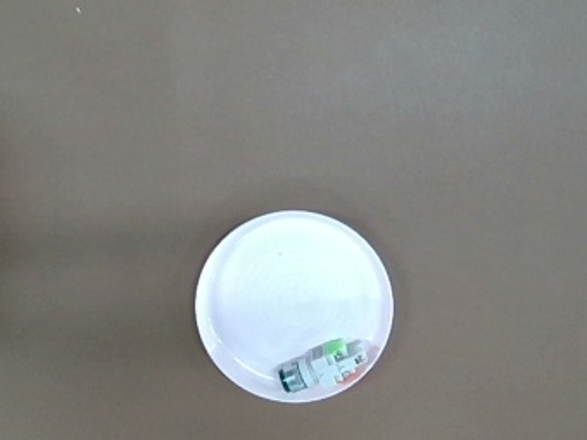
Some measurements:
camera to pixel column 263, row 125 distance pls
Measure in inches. It's 24.4 inches away.
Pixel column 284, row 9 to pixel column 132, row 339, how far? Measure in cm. Roughly 34.3 centimeters.
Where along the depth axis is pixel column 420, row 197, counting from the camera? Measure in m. Pixel column 420, row 197 sits about 0.624 meters away.
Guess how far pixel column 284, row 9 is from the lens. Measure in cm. Around 60.5 centimeters.
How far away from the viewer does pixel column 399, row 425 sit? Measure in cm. Depth: 65.4 centimeters.
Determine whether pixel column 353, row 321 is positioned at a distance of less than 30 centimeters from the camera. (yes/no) No.
